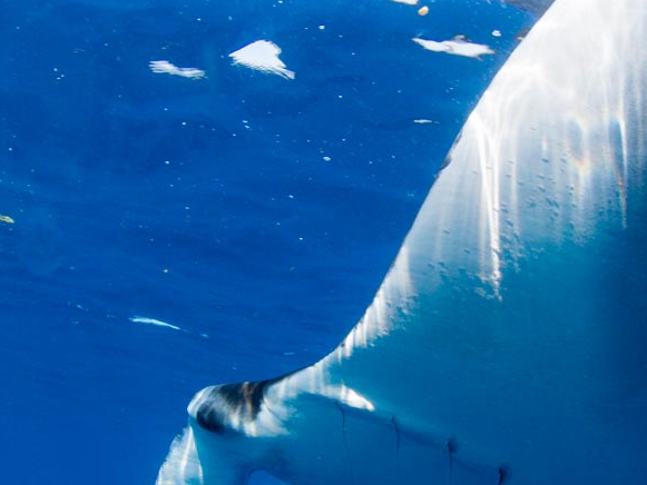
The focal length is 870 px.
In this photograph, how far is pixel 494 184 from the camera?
7.11 feet

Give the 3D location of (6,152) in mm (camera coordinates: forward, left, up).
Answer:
(12522, 4416, 1225)

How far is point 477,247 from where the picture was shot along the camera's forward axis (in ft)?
7.41

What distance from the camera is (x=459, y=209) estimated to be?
7.28 feet

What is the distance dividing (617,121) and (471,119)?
1.20ft

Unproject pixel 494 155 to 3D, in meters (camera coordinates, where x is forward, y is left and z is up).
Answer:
(2.14, -0.43, 0.21)

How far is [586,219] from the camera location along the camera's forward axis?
2110mm

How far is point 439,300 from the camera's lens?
7.79 ft

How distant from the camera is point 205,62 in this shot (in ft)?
32.0

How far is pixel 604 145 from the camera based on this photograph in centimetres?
199

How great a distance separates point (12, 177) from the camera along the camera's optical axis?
13.2 metres

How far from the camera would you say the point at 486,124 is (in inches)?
83.2

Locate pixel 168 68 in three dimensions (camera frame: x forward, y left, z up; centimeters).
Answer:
(997, 171, 192)

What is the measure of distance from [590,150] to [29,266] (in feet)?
53.5
